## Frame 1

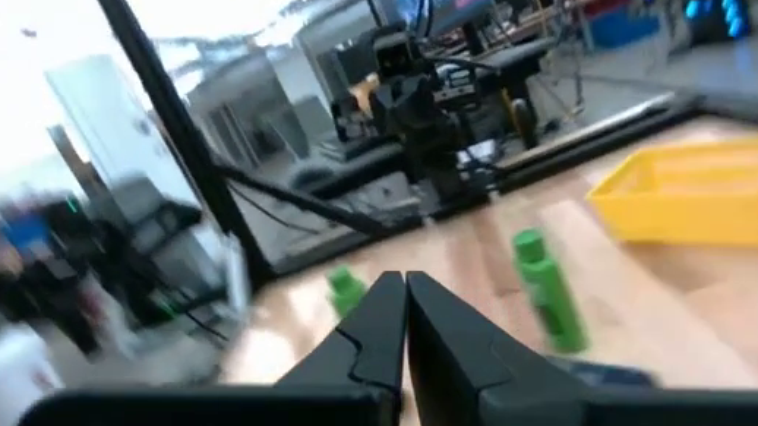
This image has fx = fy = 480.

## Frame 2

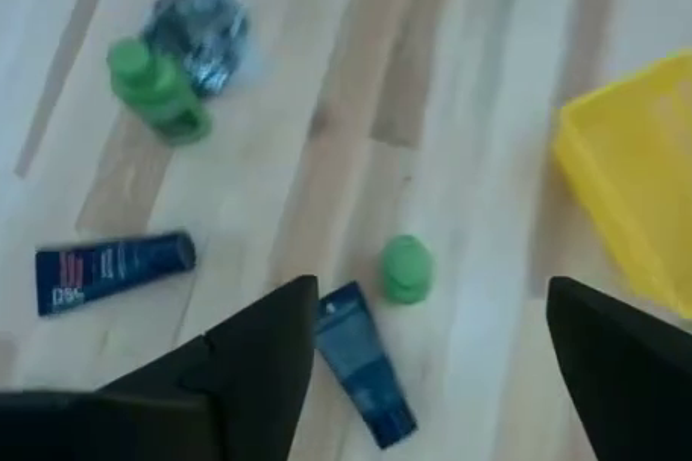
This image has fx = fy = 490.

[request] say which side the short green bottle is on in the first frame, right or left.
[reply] right
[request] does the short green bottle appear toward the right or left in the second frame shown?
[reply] left
